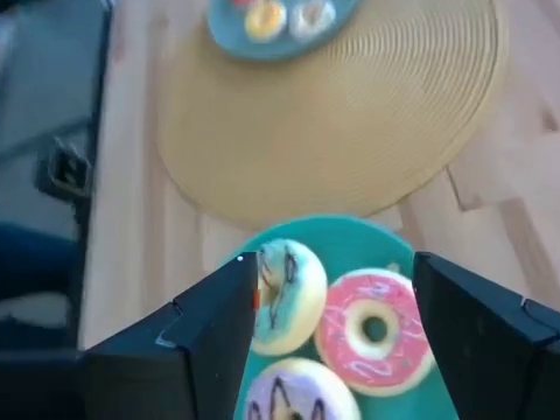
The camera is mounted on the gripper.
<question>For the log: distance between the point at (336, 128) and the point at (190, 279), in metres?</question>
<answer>0.188 metres</answer>
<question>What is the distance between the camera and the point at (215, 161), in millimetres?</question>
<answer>384 millimetres</answer>
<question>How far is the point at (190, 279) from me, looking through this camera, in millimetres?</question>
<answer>347 millimetres</answer>
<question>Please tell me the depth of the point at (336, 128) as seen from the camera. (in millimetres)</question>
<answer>341 millimetres</answer>
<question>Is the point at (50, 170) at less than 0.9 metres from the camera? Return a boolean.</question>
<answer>True</answer>
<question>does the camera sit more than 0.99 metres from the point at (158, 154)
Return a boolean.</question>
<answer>False</answer>
